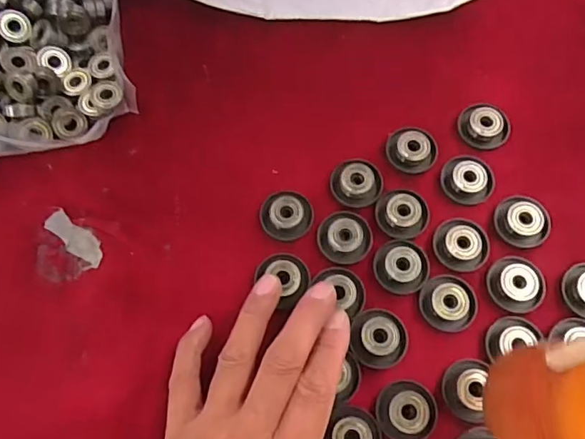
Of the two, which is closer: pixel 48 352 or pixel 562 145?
pixel 48 352

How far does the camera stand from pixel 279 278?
303 millimetres

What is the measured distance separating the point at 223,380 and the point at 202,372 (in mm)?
24

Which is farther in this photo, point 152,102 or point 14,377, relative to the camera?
point 152,102

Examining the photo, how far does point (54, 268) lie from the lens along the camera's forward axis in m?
0.32

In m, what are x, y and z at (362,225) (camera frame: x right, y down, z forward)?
(0.044, 0.004, 0.322)

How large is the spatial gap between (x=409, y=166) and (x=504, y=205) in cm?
6.3

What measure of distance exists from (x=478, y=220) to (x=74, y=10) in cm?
30.2

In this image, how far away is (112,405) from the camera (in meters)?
0.30

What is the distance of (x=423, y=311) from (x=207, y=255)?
0.14 m

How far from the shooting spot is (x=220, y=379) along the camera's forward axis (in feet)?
0.90

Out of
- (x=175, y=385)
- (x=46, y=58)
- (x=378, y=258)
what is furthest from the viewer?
(x=46, y=58)

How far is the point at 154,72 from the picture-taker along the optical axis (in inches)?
14.14

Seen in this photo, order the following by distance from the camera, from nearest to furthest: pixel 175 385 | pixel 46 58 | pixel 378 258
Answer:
pixel 175 385 → pixel 378 258 → pixel 46 58

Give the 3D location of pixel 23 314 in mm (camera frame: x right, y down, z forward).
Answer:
(-169, 60, 324)

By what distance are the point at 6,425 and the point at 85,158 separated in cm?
16.6

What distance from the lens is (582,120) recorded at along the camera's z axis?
35.5 centimetres

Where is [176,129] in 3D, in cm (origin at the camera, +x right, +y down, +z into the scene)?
(-8.0, -6.2, 35.4)

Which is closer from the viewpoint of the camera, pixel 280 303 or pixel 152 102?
pixel 280 303

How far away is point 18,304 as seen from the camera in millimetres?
324

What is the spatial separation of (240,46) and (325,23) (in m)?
0.07

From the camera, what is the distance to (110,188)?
34.0 cm

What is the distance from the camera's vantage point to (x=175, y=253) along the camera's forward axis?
32.7 centimetres
